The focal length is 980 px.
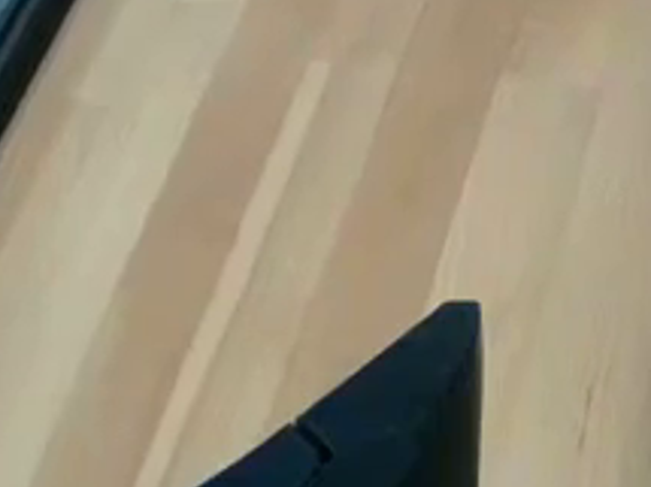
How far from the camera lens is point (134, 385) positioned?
1.422ft

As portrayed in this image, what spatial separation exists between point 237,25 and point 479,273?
18.9 cm

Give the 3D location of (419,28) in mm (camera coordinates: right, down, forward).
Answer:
(45, -101, 457)

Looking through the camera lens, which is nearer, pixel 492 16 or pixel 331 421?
pixel 331 421

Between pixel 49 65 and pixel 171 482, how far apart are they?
23.4 centimetres

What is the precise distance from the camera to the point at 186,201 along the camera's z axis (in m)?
0.463

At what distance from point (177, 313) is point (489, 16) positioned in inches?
7.58

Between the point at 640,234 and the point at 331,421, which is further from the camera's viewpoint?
the point at 640,234

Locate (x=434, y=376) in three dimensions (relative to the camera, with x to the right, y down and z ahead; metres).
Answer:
(0.009, 0.011, 0.084)

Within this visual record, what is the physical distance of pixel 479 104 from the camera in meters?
0.428

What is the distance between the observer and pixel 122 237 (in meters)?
0.466

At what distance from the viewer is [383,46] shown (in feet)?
1.506

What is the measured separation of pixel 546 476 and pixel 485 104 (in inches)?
6.44

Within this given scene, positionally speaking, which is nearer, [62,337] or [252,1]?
[62,337]

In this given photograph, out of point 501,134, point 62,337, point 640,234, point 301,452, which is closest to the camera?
point 301,452

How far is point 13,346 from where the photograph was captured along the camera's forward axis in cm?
46.3

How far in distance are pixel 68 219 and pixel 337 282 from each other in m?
0.141

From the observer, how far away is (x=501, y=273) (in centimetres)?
39.3

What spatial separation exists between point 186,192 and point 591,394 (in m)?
0.208

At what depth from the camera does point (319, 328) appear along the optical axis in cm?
41.3

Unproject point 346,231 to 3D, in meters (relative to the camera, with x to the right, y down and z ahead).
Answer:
(0.010, -0.006, 0.426)

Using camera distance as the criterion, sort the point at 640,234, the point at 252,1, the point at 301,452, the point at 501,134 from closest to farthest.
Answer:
the point at 301,452
the point at 640,234
the point at 501,134
the point at 252,1

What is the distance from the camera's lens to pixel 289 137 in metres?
0.458
